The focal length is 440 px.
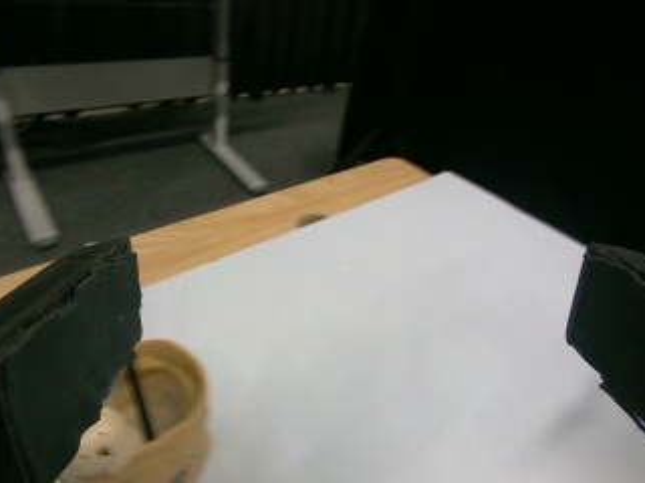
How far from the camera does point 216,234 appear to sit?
1.613 ft

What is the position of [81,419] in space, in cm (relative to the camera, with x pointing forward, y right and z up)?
(7.0, -3.9, -2.9)

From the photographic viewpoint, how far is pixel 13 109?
4.438ft

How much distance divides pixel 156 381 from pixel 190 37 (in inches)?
76.97

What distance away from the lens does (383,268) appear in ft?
1.512

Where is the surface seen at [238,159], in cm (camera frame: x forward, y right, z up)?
(175.3, -33.6, 32.8)

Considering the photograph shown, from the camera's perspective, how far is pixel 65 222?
138.1 centimetres

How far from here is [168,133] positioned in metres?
1.943

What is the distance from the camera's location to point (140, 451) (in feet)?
0.656

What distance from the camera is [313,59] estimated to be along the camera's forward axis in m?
2.480

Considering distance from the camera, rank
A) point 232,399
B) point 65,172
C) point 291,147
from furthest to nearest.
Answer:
point 291,147 > point 65,172 > point 232,399

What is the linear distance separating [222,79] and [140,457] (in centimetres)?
165.3

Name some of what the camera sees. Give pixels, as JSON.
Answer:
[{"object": "pot", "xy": [154, 423]}]

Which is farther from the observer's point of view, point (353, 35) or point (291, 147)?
point (353, 35)

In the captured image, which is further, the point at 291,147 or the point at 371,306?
the point at 291,147

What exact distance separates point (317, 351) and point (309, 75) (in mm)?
2407

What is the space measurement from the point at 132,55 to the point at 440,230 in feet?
5.697

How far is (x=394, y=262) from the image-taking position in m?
0.472
